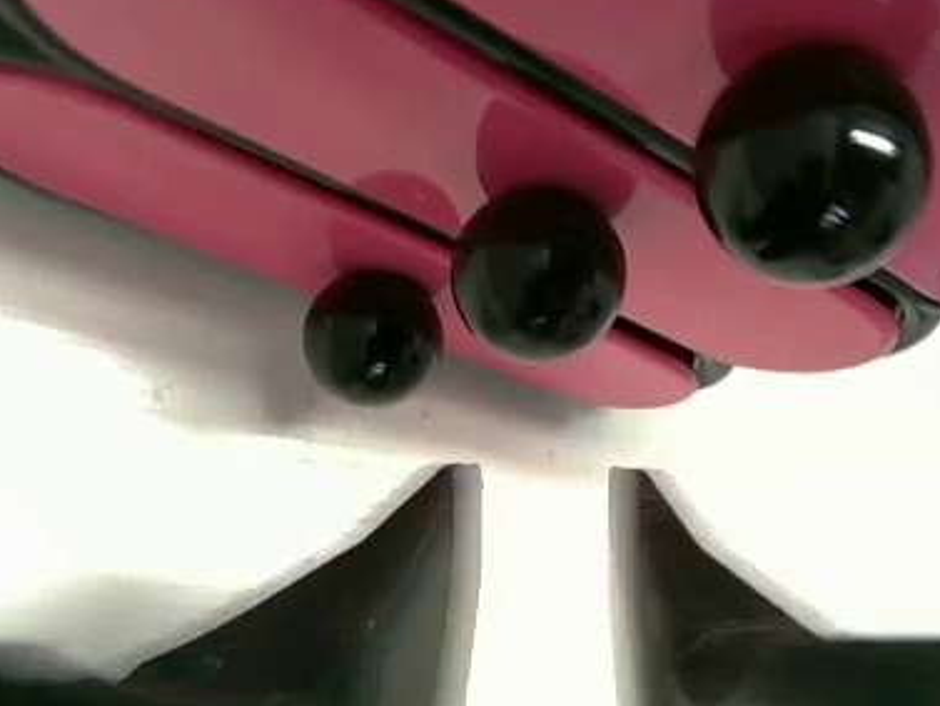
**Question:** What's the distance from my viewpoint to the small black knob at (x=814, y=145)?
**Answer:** About 0.118 meters.

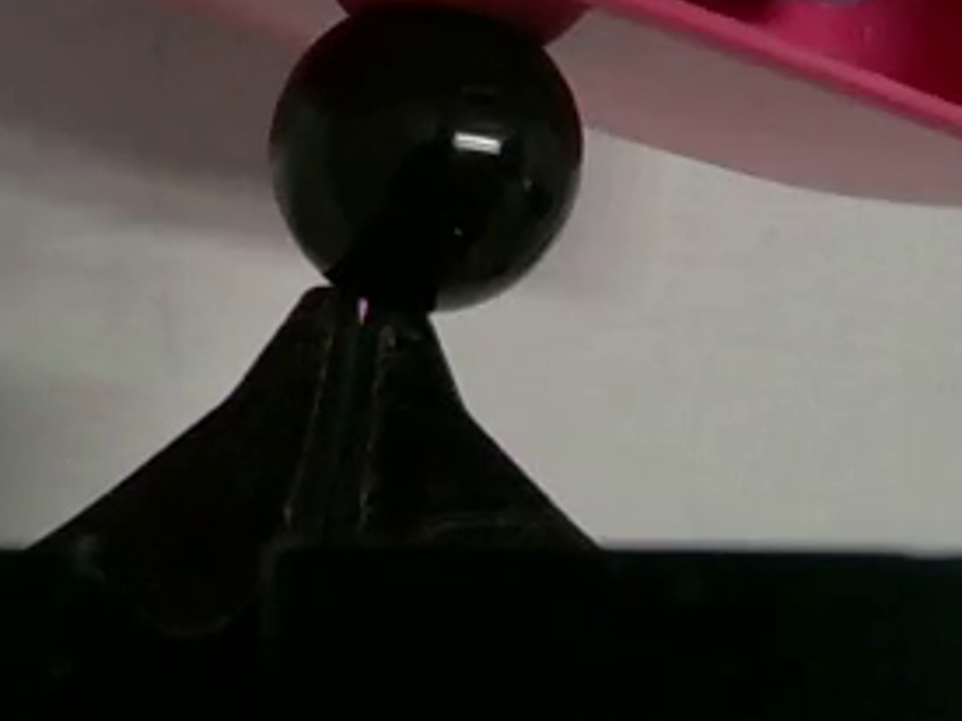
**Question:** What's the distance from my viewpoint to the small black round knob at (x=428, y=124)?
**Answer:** About 0.123 meters.

